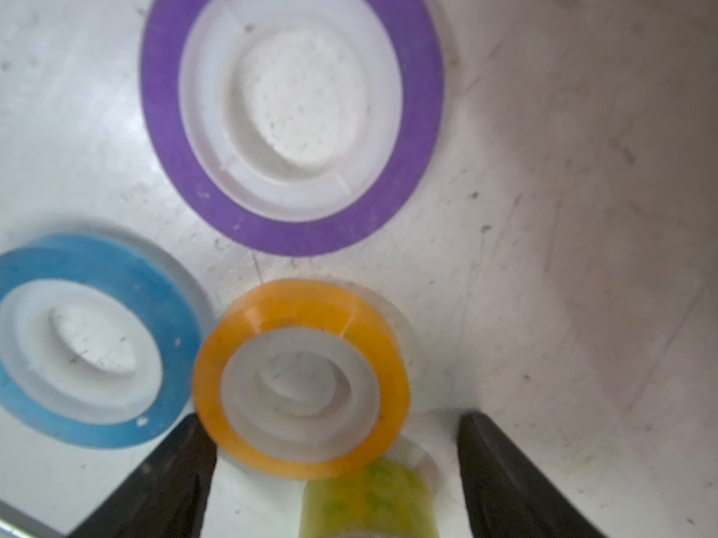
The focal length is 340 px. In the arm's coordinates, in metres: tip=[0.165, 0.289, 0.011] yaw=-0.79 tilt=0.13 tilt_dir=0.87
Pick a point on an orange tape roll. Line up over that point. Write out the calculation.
Orange tape roll: pixel (300, 379)
Where the gripper would land: (346, 434)
Offset right in the picture ≈ -0.013 m
Offset up in the picture ≈ 0.013 m
Picture right, in the arm's axes = (cos(yaw), sin(yaw)) = (cos(-0.79), sin(-0.79)) = (0.704, -0.710)
Picture up, in the arm's axes = (-sin(yaw), cos(yaw)) = (0.710, 0.704)
Move = offset right × picture right + offset up × picture up = -0.013 × (0.704, -0.710) + 0.013 × (0.710, 0.704) = (0.000, 0.018) m
Goal = tip + move = (0.165, 0.289) + (0.000, 0.018) = (0.165, 0.307) m
Length of the move = √(0.000² + 0.018²) = 0.018 m
Lined up already (within 0.02 m)? 0.018 < 0.02, so yes
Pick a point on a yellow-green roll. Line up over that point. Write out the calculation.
Yellow-green roll: pixel (366, 501)
Where the gripper would land: (346, 434)
Offset right in the picture ≈ 0.005 m
Offset up in the picture ≈ -0.012 m
Picture right, in the arm's axes = (cos(yaw), sin(yaw)) = (cos(-0.79), sin(-0.79)) = (0.704, -0.710)
Picture up, in the arm's axes = (-sin(yaw), cos(yaw)) = (0.710, 0.704)
Move = offset right × picture right + offset up × picture up = 0.005 × (0.704, -0.710) + (-0.012) × (0.710, 0.704) = (-0.005, -0.012) m
Goal = tip + move = (0.165, 0.289) + (-0.005, -0.012) = (0.160, 0.277) m
Length of the move = √((-0.005)² + (-0.012)²) = 0.013 m
Lined up already (within 0.02 m)? 0.013 < 0.02, so yes
